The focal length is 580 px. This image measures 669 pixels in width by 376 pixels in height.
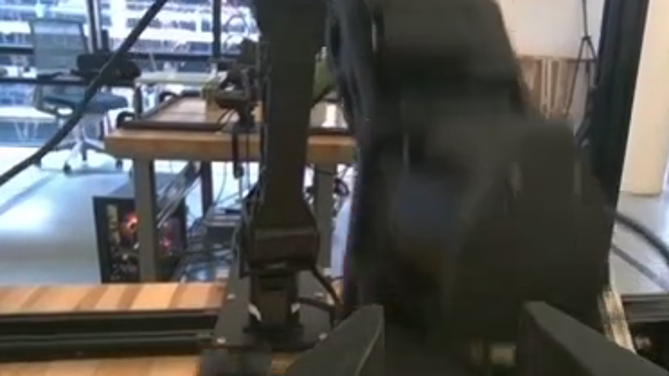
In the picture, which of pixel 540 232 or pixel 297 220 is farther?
pixel 297 220

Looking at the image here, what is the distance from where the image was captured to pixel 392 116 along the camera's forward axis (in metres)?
0.228

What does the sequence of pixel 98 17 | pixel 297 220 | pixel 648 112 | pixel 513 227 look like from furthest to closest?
pixel 98 17
pixel 648 112
pixel 297 220
pixel 513 227

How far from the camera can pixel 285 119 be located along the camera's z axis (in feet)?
1.754

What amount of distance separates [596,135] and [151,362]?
53.0 cm

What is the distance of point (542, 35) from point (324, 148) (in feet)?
10.273

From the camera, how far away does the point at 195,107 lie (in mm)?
2428

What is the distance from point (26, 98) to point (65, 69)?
392mm

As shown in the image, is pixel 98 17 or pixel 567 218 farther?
pixel 98 17

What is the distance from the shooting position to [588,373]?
0.236 ft

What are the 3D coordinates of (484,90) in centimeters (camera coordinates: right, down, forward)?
(6.3, -4.1, 24.0)

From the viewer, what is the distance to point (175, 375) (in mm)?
602

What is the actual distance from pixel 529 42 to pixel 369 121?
14.622 ft

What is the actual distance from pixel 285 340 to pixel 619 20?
48.8cm

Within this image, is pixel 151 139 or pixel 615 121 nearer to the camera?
pixel 615 121

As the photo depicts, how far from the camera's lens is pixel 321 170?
186.2cm

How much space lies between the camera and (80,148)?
4705mm

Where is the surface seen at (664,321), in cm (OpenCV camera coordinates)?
(40.3, 16.2, 66.0)

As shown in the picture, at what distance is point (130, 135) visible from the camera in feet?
6.142

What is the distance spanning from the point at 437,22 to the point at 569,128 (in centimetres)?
8.5

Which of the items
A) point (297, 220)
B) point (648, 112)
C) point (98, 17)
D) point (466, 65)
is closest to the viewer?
point (466, 65)

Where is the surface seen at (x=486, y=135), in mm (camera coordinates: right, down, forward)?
(50, -17, 188)

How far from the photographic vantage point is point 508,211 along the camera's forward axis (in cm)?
17.5
